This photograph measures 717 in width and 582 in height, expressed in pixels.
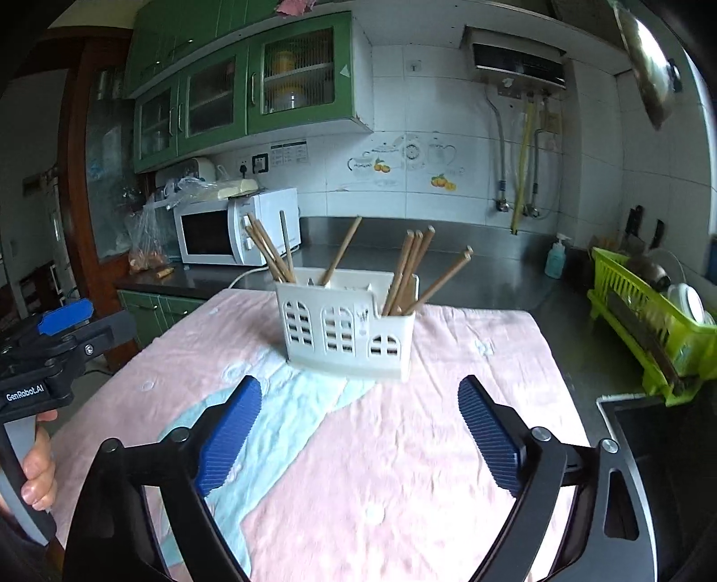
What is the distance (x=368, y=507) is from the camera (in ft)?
0.73

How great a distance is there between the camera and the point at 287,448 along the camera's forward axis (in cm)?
29.1

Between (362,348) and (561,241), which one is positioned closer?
(362,348)

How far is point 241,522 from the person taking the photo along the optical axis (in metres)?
0.20

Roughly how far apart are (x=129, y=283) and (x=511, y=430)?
4.418 feet

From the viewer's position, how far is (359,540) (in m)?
0.19

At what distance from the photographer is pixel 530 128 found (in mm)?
712

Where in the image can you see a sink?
(649, 430)

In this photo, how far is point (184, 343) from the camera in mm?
481

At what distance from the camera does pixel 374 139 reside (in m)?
0.96

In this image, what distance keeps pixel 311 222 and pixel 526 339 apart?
0.98 meters

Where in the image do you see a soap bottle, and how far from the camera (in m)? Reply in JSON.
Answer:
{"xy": [556, 259], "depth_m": 0.805}

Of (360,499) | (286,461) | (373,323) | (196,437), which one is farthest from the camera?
(373,323)

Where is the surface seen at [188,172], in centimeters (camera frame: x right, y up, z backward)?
(-78.5, 61.5, -99.6)

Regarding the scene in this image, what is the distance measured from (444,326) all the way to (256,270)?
0.58 meters

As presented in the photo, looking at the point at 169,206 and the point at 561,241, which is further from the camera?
the point at 169,206

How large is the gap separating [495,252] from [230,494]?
114.4 cm

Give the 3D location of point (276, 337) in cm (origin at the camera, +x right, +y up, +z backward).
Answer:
(-15.4, -6.2, -50.9)

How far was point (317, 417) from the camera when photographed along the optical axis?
0.34 m
